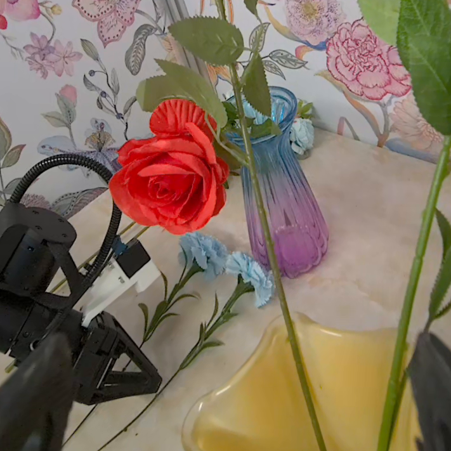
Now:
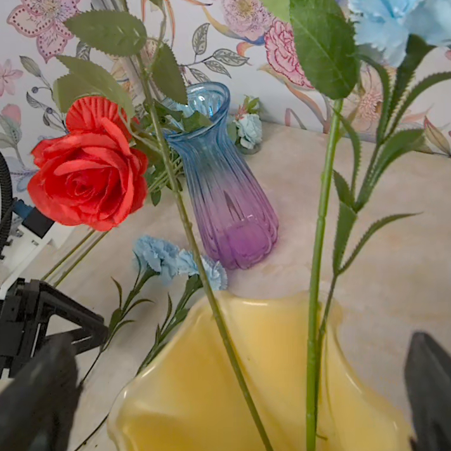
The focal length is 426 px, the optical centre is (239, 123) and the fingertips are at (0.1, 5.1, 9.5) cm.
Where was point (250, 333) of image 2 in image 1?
[323, 361]
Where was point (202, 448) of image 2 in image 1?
out of view
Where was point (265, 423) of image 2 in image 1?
out of view
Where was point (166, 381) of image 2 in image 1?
[241, 400]
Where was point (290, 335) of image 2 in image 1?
[369, 371]
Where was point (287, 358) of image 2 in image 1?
[363, 394]
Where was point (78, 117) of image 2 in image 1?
[162, 119]
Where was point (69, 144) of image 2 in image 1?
[157, 148]
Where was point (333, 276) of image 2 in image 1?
[428, 319]
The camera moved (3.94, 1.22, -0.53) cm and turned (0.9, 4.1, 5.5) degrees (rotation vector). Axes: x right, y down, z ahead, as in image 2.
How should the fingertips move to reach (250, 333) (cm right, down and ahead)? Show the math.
Same point in image 1: (323, 361)
Lens distortion: small
Corrected for the turn = (323, 361) rotated by (-0.9, -4.1, -5.5) degrees = (315, 359)
Disparity in x = 315 - 250 = 65 px
Pixels from centre = 315 - 239 = 76 px
Depth = (focal length * move right - pixels from centre * move ahead) / disparity = (426 * 3.94 - 76 * (-0.53)) / 65 = (1678.44 - (-40.28)) / 65 = 1718.72 / 65 = 26.4 cm
Right of the camera ~ 0.7 cm
Down from the camera ~ 12.2 cm
Offset = (right, down, depth) - fingertips = (0.7, 12.2, 26.4) - (0.1, 5.1, 9.5) = (0.6, 7.1, 16.9) cm
Is that point where the fingertips would close? no
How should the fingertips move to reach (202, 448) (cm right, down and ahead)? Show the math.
Same point in image 1: out of view, so can't triangulate
Estimated depth ~ 24.8 cm
Right of the camera ~ -2.2 cm
Down from the camera ~ 17.7 cm
Offset = (right, down, depth) - fingertips = (-2.2, 17.7, 24.8) - (0.1, 5.1, 9.5) = (-2.3, 12.6, 15.3) cm
Is that point where the fingertips would close? no
